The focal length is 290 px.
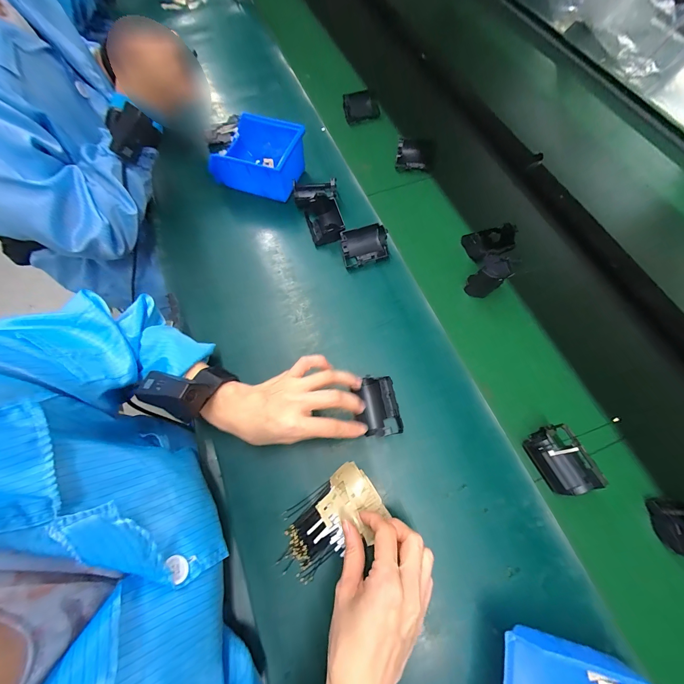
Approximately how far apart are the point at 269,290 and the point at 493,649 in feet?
1.606

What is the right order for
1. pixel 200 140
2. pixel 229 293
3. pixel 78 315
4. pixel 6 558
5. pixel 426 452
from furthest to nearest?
pixel 200 140 > pixel 229 293 > pixel 426 452 > pixel 78 315 > pixel 6 558

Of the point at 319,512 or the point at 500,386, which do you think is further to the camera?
the point at 500,386

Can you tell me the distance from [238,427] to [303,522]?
136 millimetres

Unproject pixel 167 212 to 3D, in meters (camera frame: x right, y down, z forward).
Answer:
(-0.316, -0.234, 0.524)

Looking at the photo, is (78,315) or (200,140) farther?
(200,140)

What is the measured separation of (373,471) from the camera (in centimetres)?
35.7

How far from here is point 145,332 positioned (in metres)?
0.334

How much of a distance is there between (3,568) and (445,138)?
69.2cm

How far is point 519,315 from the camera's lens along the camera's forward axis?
430 millimetres

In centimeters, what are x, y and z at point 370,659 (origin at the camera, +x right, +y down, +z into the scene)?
(2.1, 23.1, 21.0)

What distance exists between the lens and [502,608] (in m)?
0.297

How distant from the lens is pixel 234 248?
19.05 inches

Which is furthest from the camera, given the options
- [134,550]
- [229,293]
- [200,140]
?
[200,140]

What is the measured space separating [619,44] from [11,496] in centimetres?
127.8

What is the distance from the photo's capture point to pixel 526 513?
1.083ft

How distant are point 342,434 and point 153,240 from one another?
0.580m

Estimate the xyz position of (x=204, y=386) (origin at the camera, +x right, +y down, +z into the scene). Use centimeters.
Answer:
(-13.4, 4.3, 28.0)

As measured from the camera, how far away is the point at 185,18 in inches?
30.05

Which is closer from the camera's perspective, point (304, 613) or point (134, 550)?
point (134, 550)

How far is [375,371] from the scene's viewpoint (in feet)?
1.307

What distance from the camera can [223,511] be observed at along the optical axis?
0.339 meters

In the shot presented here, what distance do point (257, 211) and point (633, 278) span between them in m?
0.658
